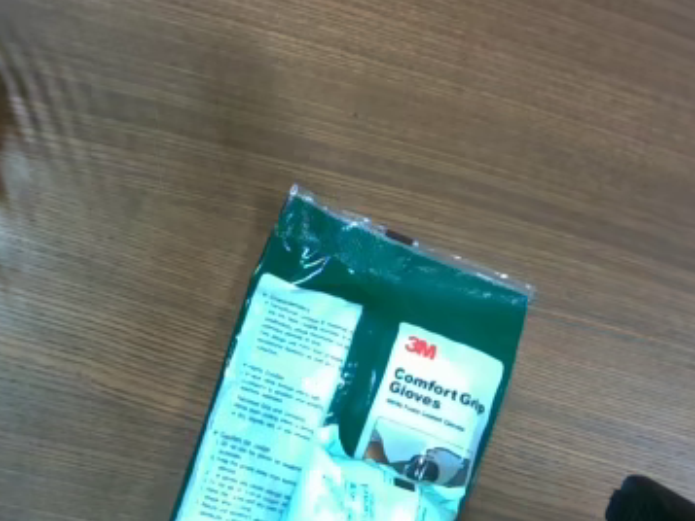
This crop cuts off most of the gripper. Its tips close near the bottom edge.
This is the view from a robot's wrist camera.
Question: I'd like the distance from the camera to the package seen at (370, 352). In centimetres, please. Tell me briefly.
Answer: Its depth is about 30.0 centimeters.

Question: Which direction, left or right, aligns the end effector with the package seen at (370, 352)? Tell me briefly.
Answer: right

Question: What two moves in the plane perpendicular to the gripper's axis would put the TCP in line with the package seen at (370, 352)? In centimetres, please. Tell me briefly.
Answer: It's 4.3 centimeters to the right and 8.6 centimeters down.

